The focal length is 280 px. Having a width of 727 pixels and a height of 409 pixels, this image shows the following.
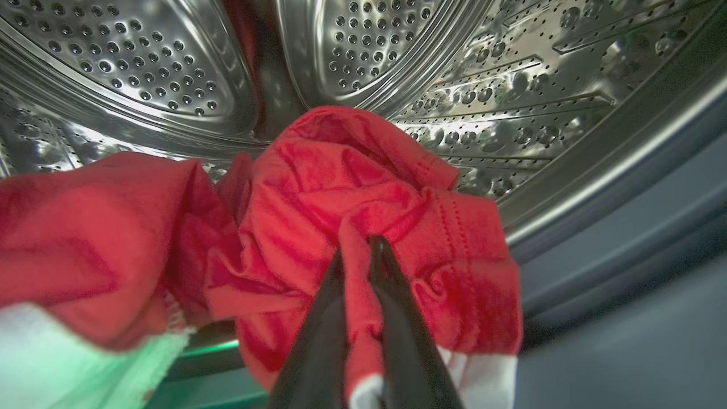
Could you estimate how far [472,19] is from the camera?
310 millimetres

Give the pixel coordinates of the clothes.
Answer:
(352,187)
